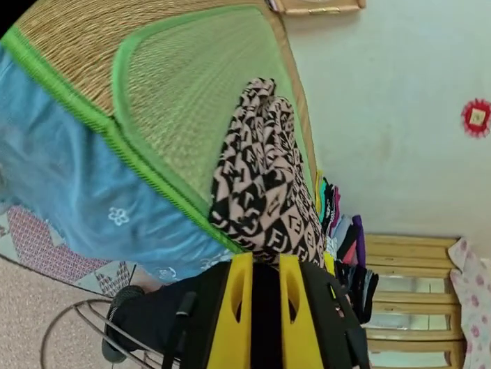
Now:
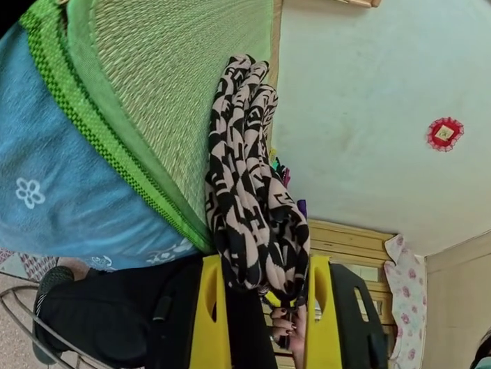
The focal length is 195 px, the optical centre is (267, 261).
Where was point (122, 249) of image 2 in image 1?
[181, 255]
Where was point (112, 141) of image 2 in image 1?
[166, 186]
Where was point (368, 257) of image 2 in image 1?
[433, 267]
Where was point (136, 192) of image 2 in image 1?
[185, 214]
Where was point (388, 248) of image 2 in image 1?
[452, 255]
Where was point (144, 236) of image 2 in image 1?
[195, 246]
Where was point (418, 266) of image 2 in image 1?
[485, 271]
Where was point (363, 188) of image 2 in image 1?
[415, 195]
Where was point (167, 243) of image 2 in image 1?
[213, 252]
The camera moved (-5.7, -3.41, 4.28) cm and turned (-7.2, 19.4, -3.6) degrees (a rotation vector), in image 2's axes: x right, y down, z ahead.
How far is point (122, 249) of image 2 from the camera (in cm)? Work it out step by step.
Same point in image 1: (181, 255)
Lens distortion: too large to triangulate
Depth by eye ≈ 15.3 cm
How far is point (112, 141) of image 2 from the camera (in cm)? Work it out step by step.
Same point in image 1: (166, 186)
Lens distortion: too large to triangulate
Depth by eye ≈ 6.7 cm
